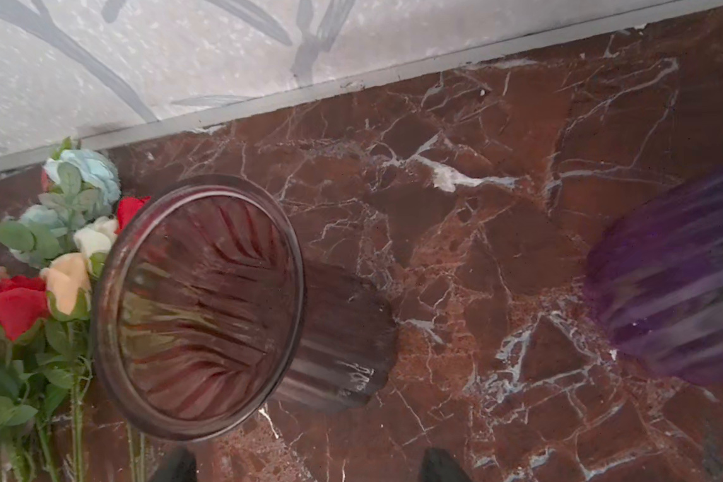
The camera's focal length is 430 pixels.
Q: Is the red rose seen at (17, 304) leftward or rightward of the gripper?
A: left
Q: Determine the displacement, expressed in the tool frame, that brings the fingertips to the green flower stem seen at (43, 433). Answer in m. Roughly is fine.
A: 0.26 metres left, 0.28 metres down, 0.23 metres forward
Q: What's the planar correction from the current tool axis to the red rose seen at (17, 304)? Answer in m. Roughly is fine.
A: 0.26 metres left, 0.15 metres down
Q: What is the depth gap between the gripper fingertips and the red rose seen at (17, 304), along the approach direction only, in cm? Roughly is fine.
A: ~26 centimetres
